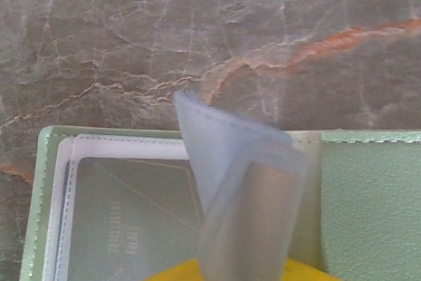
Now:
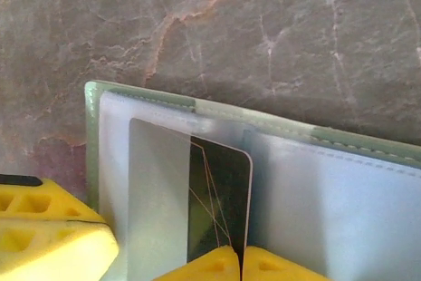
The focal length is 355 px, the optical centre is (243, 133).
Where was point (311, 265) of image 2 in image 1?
moved
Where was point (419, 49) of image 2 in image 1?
out of view
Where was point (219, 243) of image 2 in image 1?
moved
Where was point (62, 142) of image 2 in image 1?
[16, 178]
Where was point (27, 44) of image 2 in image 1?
out of view
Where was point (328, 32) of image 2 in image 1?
out of view
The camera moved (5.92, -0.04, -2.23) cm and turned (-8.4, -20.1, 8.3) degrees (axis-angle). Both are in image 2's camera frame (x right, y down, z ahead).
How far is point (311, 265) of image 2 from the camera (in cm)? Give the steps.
Same point in image 1: it moved, so can't triangulate
Estimated depth ≈ 8.6 cm
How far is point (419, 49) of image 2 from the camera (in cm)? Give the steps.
Same point in image 1: out of view, so can't triangulate
Estimated depth ≈ 7.9 cm
